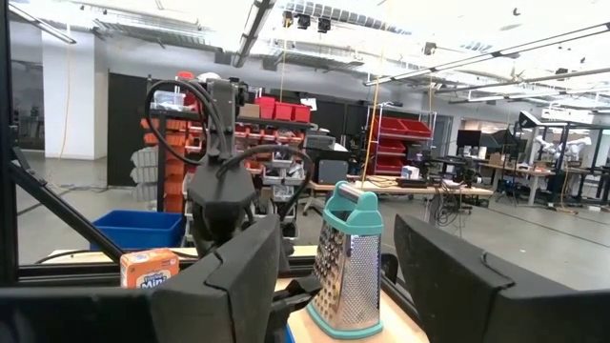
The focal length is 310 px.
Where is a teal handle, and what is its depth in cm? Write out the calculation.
Pixel: (363, 224)
Endpoints: (347, 234), (365, 191)
Span in the image = √((365 - 347)² + (234 - 191)²) = 47 px
Actual span ≈ 7.5 cm
Depth = focal length · actual span / span in the image = 310 · 7.5 / 47 = 49.5 cm
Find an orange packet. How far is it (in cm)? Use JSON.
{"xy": [151, 266], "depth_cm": 46.0}
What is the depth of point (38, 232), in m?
2.70
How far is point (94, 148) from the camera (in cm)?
499.2
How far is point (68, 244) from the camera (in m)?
2.49
